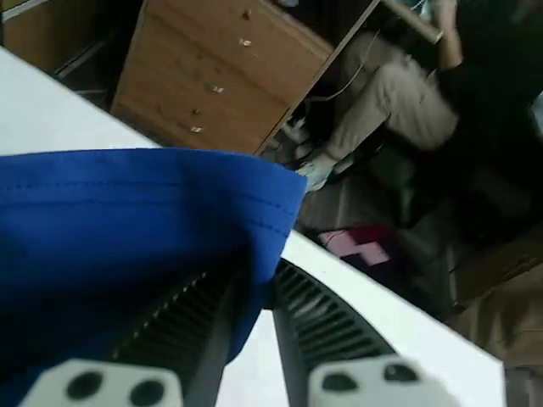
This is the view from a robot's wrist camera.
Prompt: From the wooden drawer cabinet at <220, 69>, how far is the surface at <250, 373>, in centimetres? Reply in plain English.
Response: The segment joining the wooden drawer cabinet at <220, 69> and the surface at <250, 373> has a length of 113.6cm.

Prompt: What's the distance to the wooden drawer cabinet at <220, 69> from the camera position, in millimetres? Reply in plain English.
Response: The range from the camera to the wooden drawer cabinet at <220, 69> is 1296mm.

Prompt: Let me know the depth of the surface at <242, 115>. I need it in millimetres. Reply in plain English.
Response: The surface at <242, 115> lies at roughly 1394mm from the camera.

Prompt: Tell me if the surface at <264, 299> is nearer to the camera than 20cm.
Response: yes

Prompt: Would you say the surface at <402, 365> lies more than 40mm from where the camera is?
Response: yes

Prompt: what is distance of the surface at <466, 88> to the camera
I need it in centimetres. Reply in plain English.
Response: Relative to the camera, the surface at <466, 88> sits at a depth of 160.0cm.

